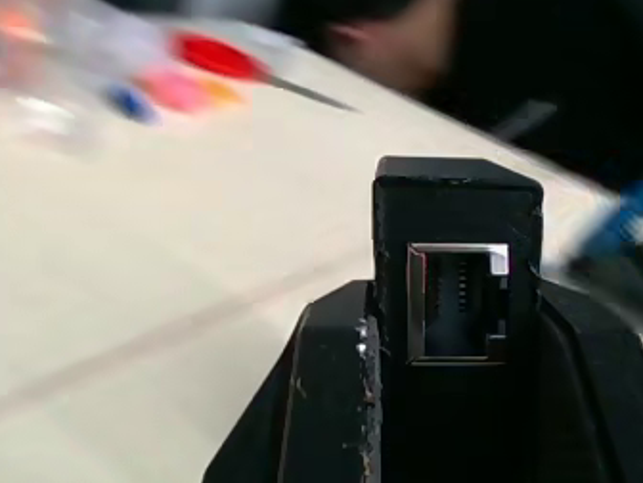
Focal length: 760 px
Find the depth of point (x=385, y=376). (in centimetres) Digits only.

8.6

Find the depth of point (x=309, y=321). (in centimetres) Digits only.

8.2

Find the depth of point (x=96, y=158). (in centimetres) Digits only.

41.7

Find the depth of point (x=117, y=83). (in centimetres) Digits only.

50.6

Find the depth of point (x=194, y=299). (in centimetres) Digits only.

31.0

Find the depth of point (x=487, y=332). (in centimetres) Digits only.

8.5

